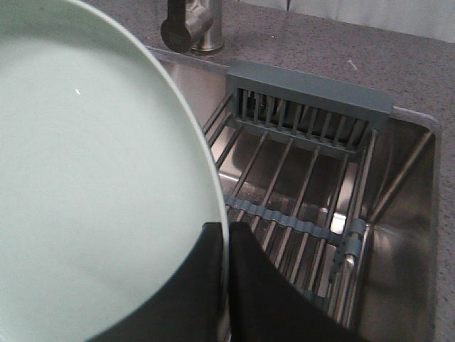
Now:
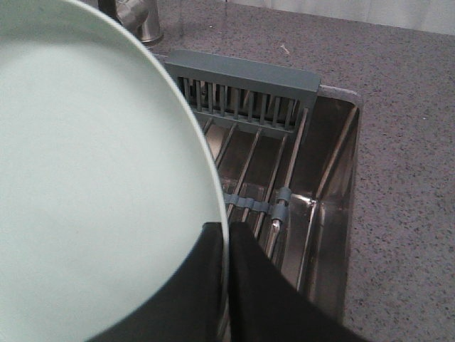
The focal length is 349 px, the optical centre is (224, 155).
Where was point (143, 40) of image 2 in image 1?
[204, 48]
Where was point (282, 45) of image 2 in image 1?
[349, 60]
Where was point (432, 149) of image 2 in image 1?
out of view
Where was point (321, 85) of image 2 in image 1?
[394, 107]
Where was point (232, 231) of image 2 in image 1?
on the gripper
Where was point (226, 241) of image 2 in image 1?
on the gripper
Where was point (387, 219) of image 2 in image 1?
out of view
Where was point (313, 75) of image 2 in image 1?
[388, 96]
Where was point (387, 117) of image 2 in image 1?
out of view
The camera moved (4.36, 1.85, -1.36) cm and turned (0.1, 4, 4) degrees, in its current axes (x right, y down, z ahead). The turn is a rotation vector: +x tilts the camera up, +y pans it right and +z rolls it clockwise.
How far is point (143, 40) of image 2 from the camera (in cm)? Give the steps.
In image 1: (204, 48)
Lens distortion: small
With the camera's turn undone = (204, 48) rotated by (-0.1, -4, -4) degrees = (172, 50)
Disparity in x = 172 - 143 = 29 px
Pixels from centre = 172 - 224 = -52 px
Depth = (focal length × move right - pixels from centre × move ahead) / disparity = (349 × 4.36 - (-52) × (-1.36)) / 29 = (1521.64 - 70.72) / 29 = 1450.92 / 29 = 50.0 cm
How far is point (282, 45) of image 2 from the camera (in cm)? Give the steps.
In image 1: (349, 60)
Lens distortion: small
With the camera's turn undone = (349, 60) rotated by (-0.1, -4, -4) degrees = (315, 55)
Disparity in x = 315 - 282 = 33 px
Pixels from centre = 315 - 224 = 91 px
Depth = (focal length × move right - pixels from centre × move ahead) / disparity = (349 × 4.36 - 91 × (-1.36)) / 33 = (1521.64 - (-123.76)) / 33 = 1645.4 / 33 = 49.9 cm
